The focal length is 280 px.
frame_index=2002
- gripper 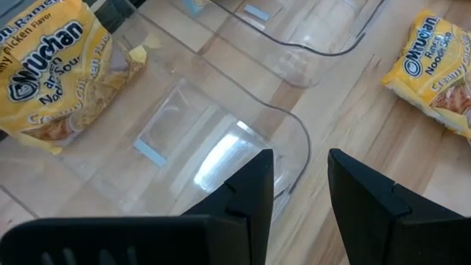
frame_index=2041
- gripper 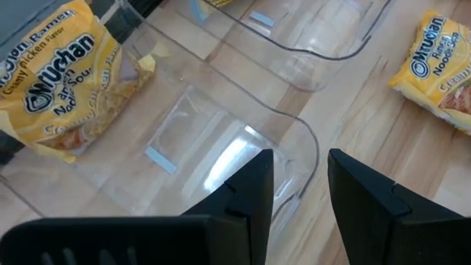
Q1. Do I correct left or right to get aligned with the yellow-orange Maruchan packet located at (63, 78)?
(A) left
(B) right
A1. A

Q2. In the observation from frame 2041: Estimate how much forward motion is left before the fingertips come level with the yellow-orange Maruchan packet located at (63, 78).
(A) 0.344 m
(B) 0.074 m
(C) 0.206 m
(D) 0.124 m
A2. D

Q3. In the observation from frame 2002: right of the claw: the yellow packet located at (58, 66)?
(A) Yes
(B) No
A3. B

